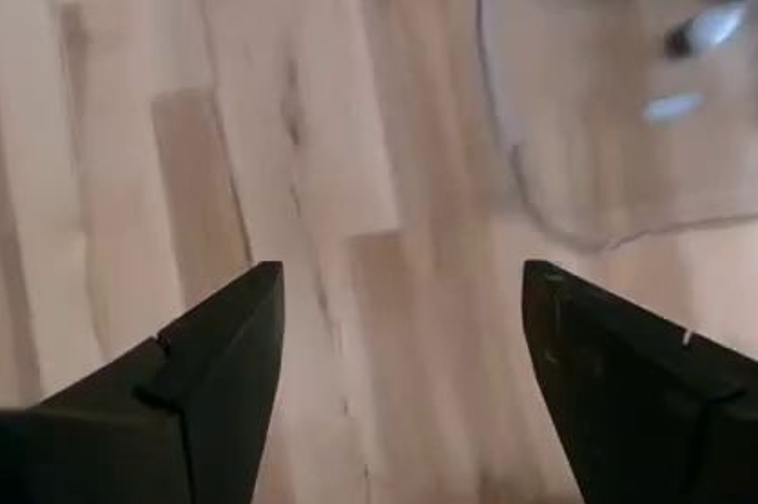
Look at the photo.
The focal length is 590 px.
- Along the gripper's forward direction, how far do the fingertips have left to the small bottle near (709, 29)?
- Roughly 23.0 centimeters
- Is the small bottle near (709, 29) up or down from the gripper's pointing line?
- Up
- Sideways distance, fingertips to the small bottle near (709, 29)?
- 17.9 centimeters right
